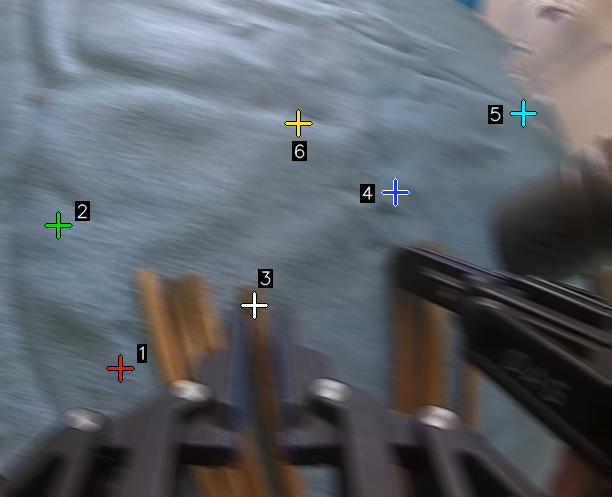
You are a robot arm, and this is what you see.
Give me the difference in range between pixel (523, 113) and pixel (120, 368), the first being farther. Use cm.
22.3
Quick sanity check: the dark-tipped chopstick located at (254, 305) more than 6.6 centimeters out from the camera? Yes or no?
yes
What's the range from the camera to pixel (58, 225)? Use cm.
10.5
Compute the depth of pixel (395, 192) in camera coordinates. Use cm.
18.4
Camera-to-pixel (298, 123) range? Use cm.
16.9
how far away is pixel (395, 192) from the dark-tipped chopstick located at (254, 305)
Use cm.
10.1
